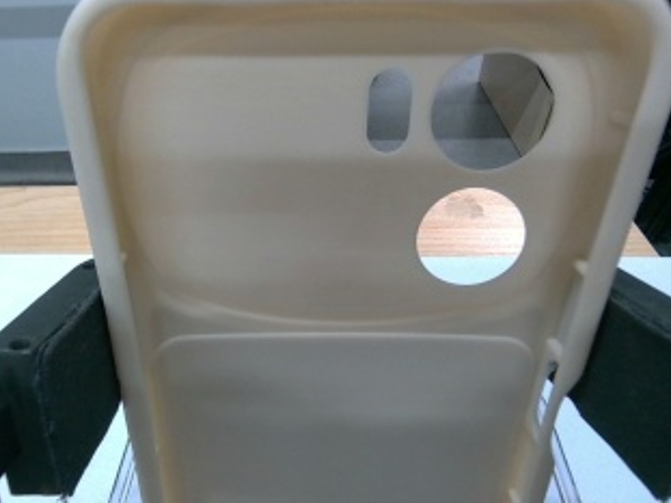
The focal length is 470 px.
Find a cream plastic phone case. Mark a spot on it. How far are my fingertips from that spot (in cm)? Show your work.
Where the fingertips would meet: at (331, 270), depth ≈ 11.2 cm
Cream plastic phone case: at (357, 255), depth ≈ 7.2 cm
Forward = object depth - fingertip depth = 7.2 - 11.2 = -4.0 cm
Right of the fingertips ≈ 0.1 cm
Down from the fingertips ≈ -0.5 cm
Straight-line distance = sqrt(forward^2 + right^2 + down^2) = sqrt((-4.0)^2 + 0.1^2 + (-0.5)^2) = 4.0 cm
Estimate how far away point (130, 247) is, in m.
0.071
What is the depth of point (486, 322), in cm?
7.5
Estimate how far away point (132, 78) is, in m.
0.061
